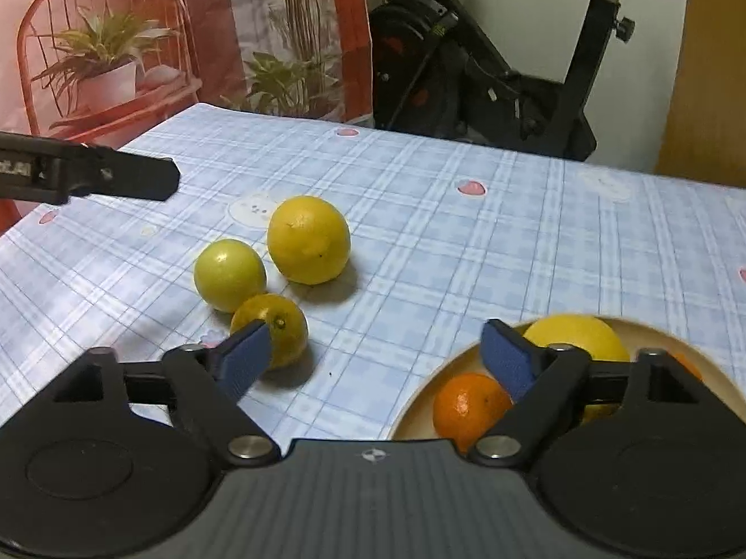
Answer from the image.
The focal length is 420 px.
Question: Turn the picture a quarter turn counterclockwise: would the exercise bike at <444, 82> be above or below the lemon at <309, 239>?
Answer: above

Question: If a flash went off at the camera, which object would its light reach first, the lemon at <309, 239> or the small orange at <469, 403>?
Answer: the small orange

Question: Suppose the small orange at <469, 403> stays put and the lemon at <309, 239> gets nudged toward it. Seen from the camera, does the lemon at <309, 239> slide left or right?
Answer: right

